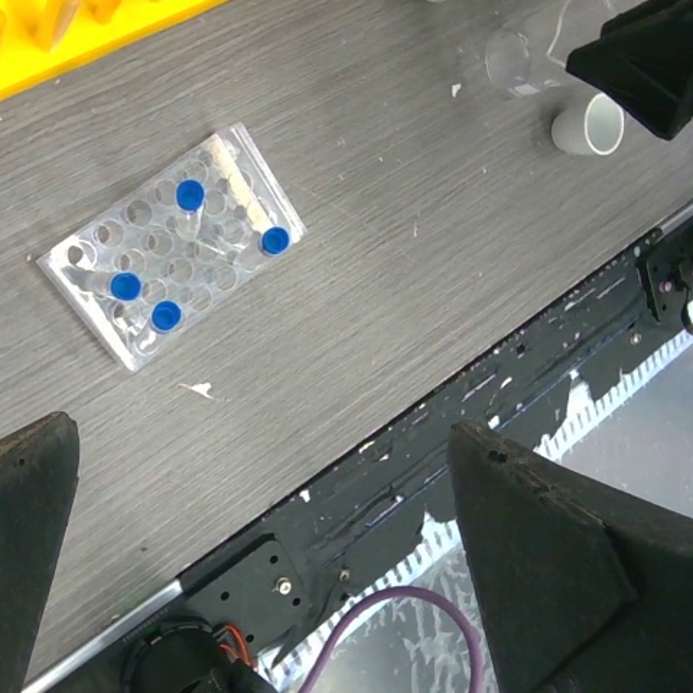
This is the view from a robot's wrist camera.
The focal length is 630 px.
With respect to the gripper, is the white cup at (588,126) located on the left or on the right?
Right.
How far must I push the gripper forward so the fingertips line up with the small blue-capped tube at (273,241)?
Approximately 156 mm.
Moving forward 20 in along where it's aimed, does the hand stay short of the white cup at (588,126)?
No.
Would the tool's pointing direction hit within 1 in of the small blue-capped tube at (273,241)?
No.
